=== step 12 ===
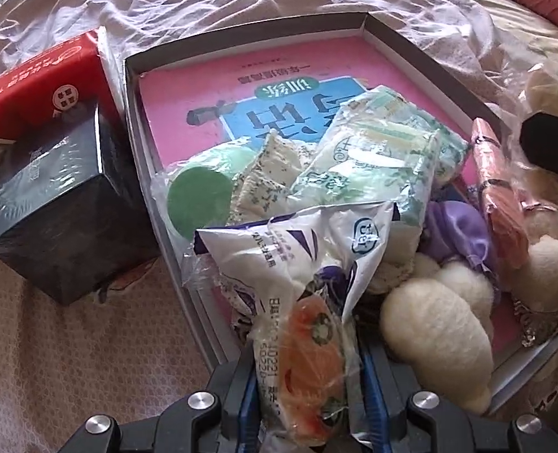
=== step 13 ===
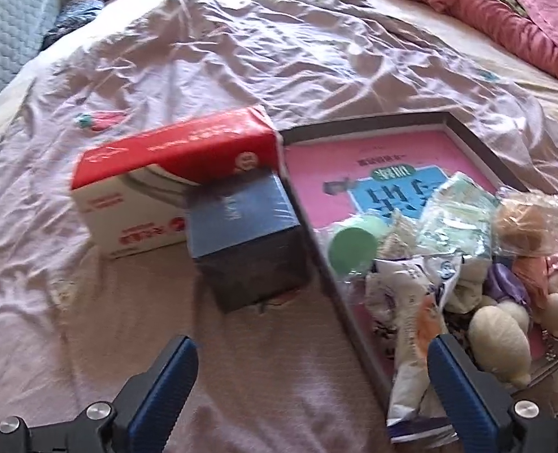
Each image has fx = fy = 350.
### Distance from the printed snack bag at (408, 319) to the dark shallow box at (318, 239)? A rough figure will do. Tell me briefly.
~10 centimetres

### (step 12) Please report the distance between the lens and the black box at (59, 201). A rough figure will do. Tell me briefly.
Somewhere near 13 centimetres.

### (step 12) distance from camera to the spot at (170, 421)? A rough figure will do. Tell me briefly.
Roughly 7 centimetres from the viewpoint.

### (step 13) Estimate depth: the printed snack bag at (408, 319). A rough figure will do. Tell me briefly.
Looks like 17 centimetres.

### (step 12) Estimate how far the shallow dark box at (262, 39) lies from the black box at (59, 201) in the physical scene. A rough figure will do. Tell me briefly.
~22 centimetres

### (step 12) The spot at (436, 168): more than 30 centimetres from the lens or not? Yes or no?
no

